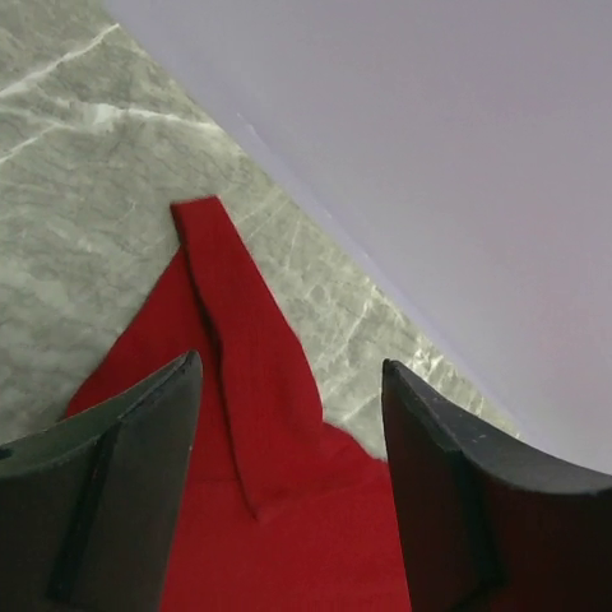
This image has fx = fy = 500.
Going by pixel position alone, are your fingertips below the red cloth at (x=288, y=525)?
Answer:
no
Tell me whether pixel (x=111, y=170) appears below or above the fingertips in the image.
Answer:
above
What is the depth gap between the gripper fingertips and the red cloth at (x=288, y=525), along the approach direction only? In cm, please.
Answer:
0.8
